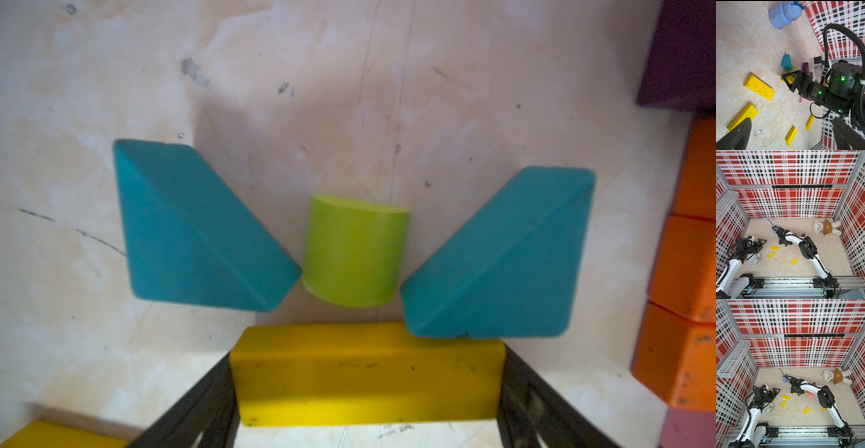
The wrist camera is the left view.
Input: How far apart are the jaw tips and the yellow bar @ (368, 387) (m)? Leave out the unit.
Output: 0.013
